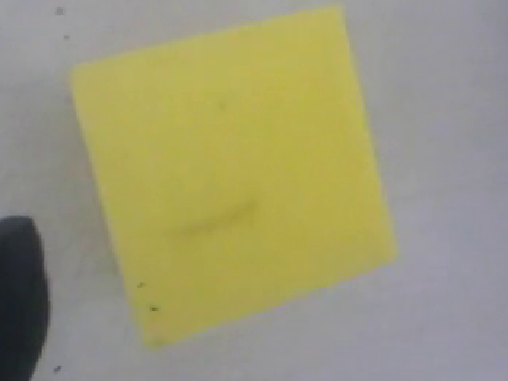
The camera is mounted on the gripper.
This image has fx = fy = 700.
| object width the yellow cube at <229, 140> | 5.9 cm. |
